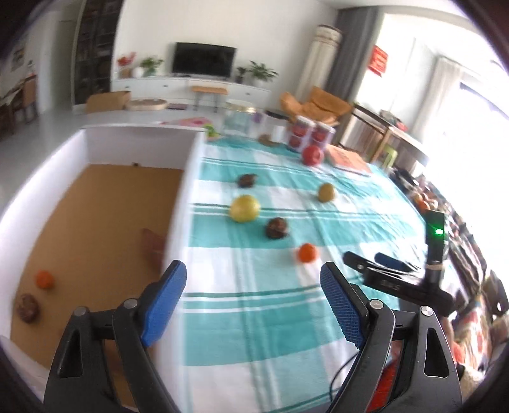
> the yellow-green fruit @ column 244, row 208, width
About 5.2 centimeters.
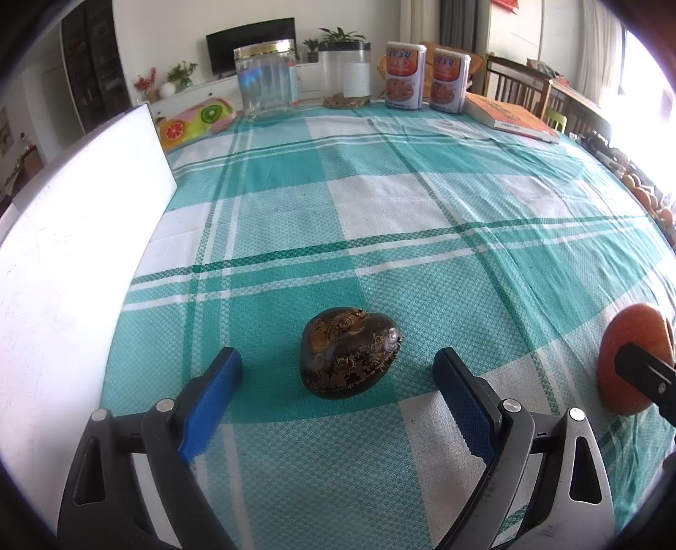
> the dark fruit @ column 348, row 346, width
About 3.6 centimeters.
